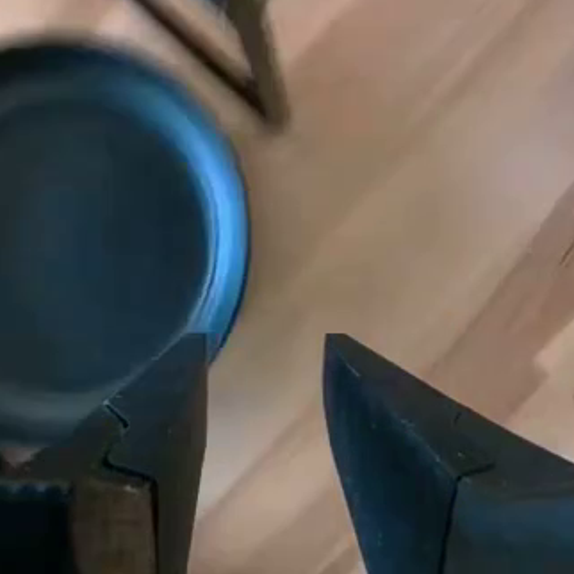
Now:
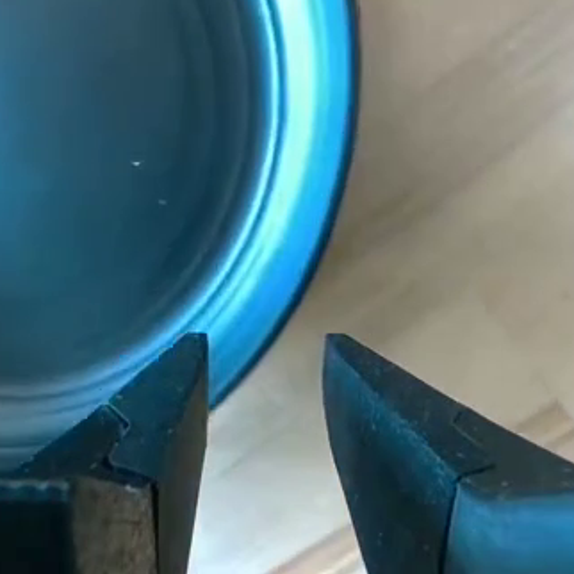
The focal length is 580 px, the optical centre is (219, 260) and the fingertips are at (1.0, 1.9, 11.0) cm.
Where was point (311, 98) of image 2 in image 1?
[227, 216]
